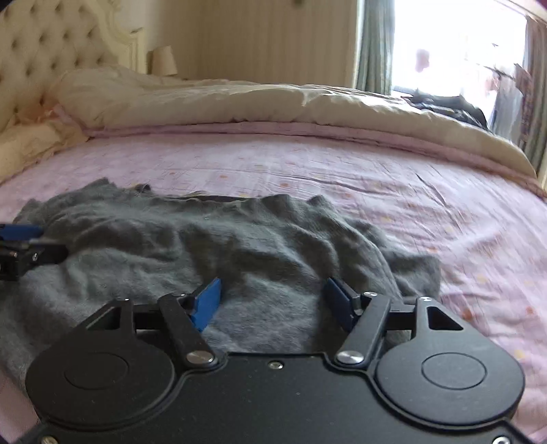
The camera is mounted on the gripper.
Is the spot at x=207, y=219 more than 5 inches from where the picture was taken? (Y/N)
Y
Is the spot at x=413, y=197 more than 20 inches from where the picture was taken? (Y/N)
N
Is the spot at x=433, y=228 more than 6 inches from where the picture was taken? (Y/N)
Y
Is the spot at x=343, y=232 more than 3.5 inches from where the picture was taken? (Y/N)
Y
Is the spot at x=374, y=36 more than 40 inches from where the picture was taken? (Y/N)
Y
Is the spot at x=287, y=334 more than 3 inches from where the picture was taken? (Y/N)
Y
